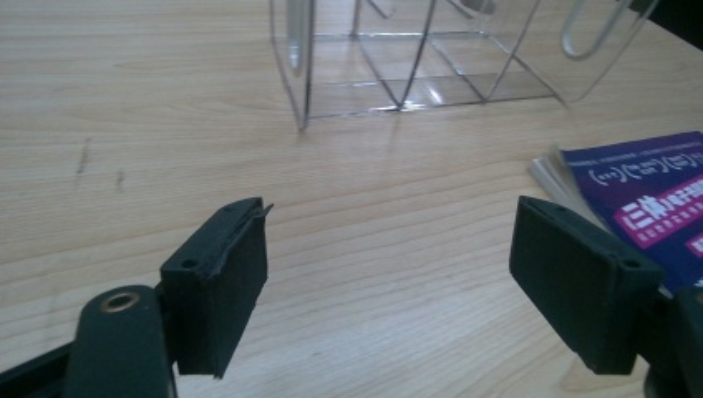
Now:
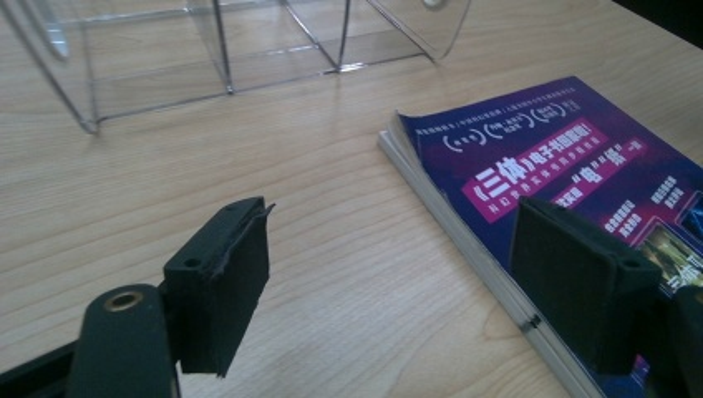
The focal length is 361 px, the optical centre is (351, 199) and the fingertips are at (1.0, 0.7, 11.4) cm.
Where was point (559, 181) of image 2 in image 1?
[697, 223]
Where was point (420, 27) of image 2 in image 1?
[553, 71]
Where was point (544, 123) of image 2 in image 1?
[677, 170]
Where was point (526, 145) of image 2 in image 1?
[663, 187]
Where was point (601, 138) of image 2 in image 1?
out of view
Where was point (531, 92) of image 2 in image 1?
[660, 140]
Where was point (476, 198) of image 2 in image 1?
[626, 226]
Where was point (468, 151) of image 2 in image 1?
[612, 186]
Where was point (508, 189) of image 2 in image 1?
[652, 223]
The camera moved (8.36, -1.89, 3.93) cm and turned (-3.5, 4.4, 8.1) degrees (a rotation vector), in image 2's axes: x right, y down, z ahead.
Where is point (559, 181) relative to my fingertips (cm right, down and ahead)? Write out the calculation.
In image 1: (697, 223)
Lens distortion: small
With the camera's turn undone = (697, 223) rotated by (3.5, -4.4, -8.1) degrees = (646, 156)
Parallax in x = 646 - 559 = 87 px
Pixels from centre = 646 - 351 = 295 px
Depth = (focal length × move right - pixels from centre × move ahead) / parallax = (361 × 8.36 - 295 × 3.93) / 87 = (3017.96 - 1159.35) / 87 = 1858.61 / 87 = 21.4 cm
Right of the camera = (x - centre x) × depth / focal length = (559 - 351) × 21.4 / 361 = 12.3 cm
Down from the camera = (y - centre y) × depth / focal length = (181 - 199) × 21.4 / 361 = -1.1 cm
From the fingertips = (right, down, depth) - fingertips = (12.3, -1.1, 21.4) - (1.0, 0.7, 11.4) = (11.3, -1.8, 10.0) cm
If I closed now, would that point be between the fingertips? no
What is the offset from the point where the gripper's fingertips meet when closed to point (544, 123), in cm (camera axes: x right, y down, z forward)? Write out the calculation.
In image 1: (677, 170)
Lens distortion: small
With the camera's turn undone = (677, 170) rotated by (3.5, -4.4, -8.1) degrees = (625, 109)
Parallax in x = 625 - 544 = 81 px
Pixels from centre = 625 - 351 = 274 px
Depth = (focal length × move right - pixels from centre × move ahead) / parallax = (361 × 8.36 - 274 × 3.93) / 81 = (3017.96 - 1076.82) / 81 = 1941.14 / 81 = 24.0 cm
Right of the camera = (x - centre x) × depth / focal length = (544 - 351) × 24.0 / 361 = 12.8 cm
Down from the camera = (y - centre y) × depth / focal length = (123 - 199) × 24.0 / 361 = -5.1 cm
From the fingertips = (right, down, depth) - fingertips = (12.8, -5.1, 24.0) - (1.0, 0.7, 11.4) = (11.8, -5.8, 12.6) cm
If I closed now, would that point be between the fingertips? no
